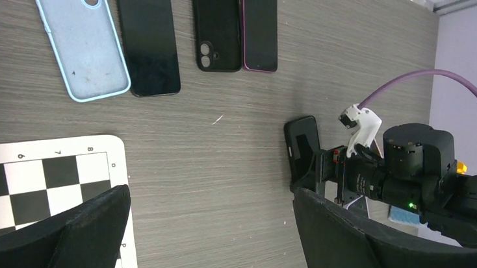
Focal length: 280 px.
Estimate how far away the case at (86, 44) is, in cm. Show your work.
Actual span ≈ 7.8 cm
Endpoints: (54, 54), (116, 35)
Apparent span = sqrt((116 - 54)^2 + (54 - 35)^2) = 65 px
Distance = focal length * actual span / apparent span = 280 * 7.8 / 65 = 33.6 cm
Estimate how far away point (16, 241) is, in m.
0.074
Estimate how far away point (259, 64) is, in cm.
46.5
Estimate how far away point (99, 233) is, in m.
0.110
